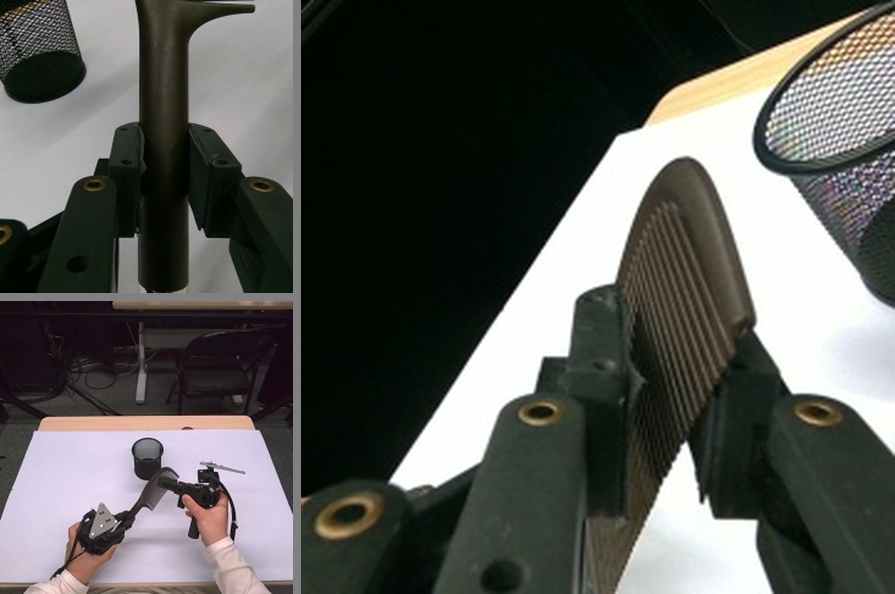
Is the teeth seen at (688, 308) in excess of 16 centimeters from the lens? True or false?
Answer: false
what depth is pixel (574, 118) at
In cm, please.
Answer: approx. 147.0 centimeters
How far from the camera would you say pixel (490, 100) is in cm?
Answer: approx. 131.6 centimeters
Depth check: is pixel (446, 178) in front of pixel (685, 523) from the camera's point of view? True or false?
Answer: false
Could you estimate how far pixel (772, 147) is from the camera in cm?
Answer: approx. 22.2 centimeters
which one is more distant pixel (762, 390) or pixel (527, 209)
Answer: pixel (527, 209)
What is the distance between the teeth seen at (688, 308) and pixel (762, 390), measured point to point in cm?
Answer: approx. 2.2 centimeters
